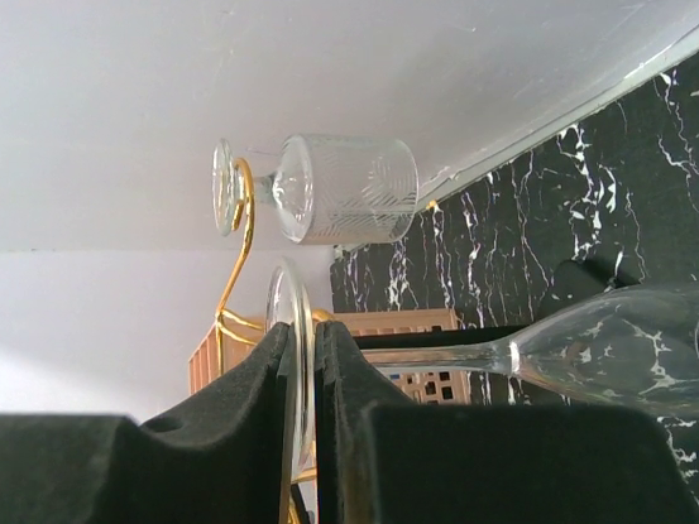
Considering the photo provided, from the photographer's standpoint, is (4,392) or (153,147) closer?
(153,147)

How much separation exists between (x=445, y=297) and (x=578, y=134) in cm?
24.6

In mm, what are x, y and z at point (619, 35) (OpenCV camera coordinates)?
(191, -160, 357)

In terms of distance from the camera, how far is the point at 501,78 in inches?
16.02

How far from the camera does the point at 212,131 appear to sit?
0.481m

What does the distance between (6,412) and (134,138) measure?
1.778 feet

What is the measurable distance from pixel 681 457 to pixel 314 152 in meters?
0.302

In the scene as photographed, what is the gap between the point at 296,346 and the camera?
0.138m

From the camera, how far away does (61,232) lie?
735 millimetres

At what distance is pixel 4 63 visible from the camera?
0.357 meters

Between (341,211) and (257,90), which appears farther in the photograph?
(257,90)

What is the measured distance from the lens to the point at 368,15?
1.098 feet

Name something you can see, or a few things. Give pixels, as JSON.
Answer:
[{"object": "clear glass", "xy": [345, 190]}]

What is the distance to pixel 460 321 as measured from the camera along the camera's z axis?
572mm

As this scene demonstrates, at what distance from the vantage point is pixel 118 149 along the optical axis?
50.4 centimetres

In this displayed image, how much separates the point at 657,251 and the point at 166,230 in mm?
656

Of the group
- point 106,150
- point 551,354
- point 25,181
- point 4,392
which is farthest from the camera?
point 4,392

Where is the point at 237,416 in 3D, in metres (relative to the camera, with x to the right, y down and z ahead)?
(-0.017, 0.023, 0.074)
